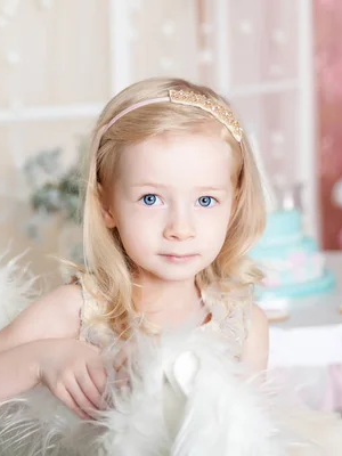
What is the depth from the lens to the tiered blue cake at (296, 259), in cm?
234.6
